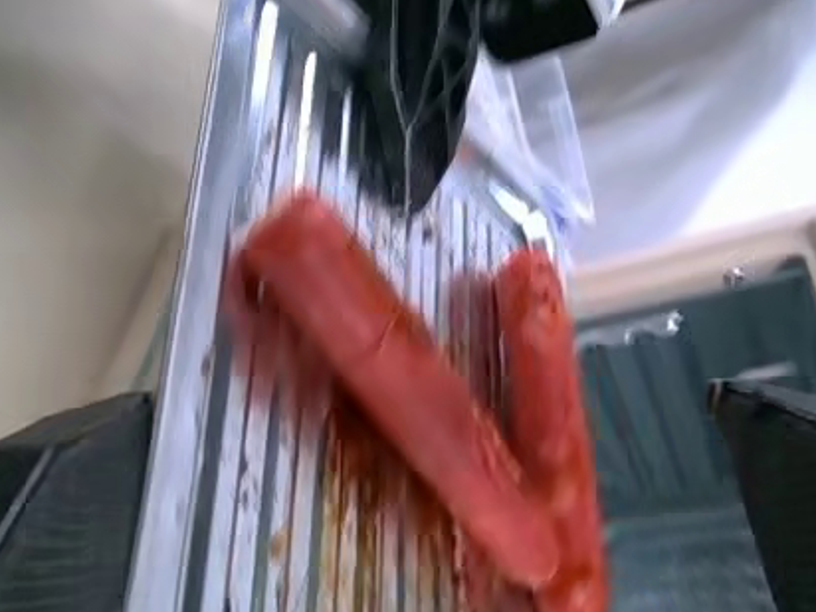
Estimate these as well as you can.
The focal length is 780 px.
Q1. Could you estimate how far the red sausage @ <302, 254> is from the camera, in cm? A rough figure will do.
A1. 11 cm

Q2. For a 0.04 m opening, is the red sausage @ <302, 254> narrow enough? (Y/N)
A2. Y

